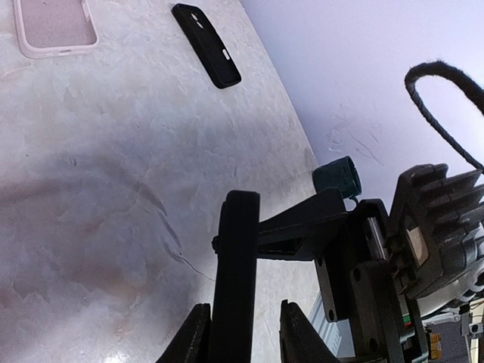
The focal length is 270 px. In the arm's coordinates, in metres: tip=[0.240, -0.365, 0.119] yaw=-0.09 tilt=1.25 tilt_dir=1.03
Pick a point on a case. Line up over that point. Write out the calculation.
Case: at (235, 257)
Going straight down, the gripper lands at: (246, 314)
Error right in the picture: about -0.017 m
Error up in the picture: about 0.019 m
Picture right, in the arm's axes = (cos(yaw), sin(yaw)) = (cos(-0.09), sin(-0.09)) = (0.996, -0.090)
Picture up, in the arm's axes = (-sin(yaw), cos(yaw)) = (0.090, 0.996)
Move = error right * picture right + error up * picture up = -0.017 * (0.996, -0.090) + 0.019 * (0.090, 0.996) = (-0.015, 0.020) m
Goal = tip + move = (0.240, -0.365) + (-0.015, 0.020) = (0.225, -0.345) m
Length of the move = sqrt((-0.015)^2 + 0.020^2) = 0.025 m
Lined up to begin with (within 0.02 m)? 0.025 >= 0.02, so no
